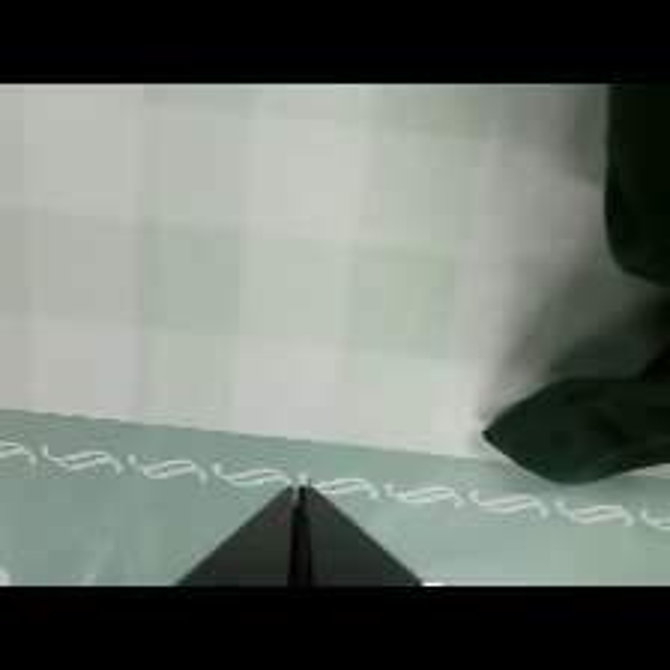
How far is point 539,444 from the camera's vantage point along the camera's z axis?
283 millimetres

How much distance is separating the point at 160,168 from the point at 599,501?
23.5cm

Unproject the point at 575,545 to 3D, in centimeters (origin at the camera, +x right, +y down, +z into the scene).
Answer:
(13.0, 7.9, 31.4)

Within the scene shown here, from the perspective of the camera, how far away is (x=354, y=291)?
27.4cm

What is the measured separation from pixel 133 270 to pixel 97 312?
2.4 centimetres

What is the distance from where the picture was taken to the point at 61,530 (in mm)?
310

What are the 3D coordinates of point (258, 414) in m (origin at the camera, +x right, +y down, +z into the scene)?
(-0.014, 0.018, 0.293)

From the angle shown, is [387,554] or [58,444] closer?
[387,554]

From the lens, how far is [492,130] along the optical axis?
0.825ft

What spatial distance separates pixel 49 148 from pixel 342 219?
113mm

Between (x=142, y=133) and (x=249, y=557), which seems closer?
(x=249, y=557)

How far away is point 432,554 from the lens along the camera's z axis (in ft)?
1.039

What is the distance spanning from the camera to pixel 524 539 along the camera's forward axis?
313 millimetres

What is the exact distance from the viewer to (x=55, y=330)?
281mm

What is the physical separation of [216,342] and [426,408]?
9.3 centimetres

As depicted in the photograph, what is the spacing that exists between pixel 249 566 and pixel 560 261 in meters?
0.191

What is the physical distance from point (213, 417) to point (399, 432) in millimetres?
80

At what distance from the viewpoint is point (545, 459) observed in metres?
0.285

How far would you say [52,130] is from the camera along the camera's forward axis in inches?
9.97

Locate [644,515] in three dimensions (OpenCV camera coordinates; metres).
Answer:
(0.159, 0.065, 0.310)

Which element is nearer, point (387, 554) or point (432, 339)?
point (387, 554)
